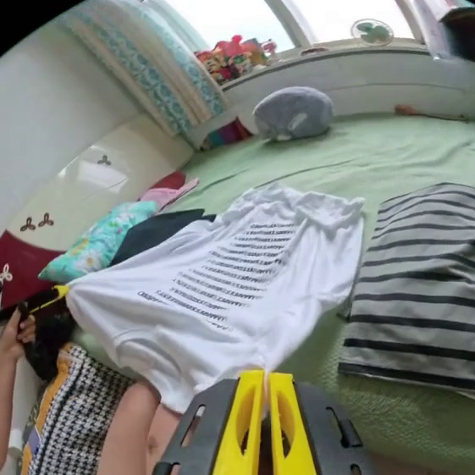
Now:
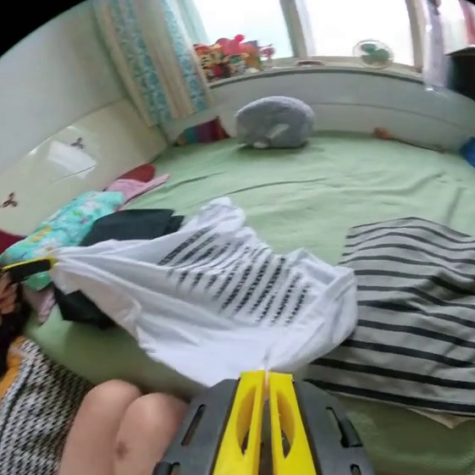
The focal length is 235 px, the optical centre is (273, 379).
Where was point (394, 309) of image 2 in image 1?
[435, 279]
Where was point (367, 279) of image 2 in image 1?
[402, 250]
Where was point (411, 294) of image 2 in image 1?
[452, 261]
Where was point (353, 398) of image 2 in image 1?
[394, 382]
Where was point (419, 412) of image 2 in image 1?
[470, 396]
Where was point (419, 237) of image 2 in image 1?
[454, 202]
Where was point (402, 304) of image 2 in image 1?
[443, 272]
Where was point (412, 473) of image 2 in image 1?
[464, 469]
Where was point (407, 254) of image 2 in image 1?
[443, 220]
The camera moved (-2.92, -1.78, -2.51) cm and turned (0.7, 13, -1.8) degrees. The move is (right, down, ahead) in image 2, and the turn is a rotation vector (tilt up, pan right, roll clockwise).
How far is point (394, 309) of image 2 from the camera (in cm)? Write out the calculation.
Same point in image 1: (435, 279)
Lens distortion: too large to triangulate
Depth by eye ≈ 33.5 cm
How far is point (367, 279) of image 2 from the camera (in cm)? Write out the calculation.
Same point in image 1: (402, 250)
Lens distortion: too large to triangulate
Depth by eye ≈ 37.2 cm
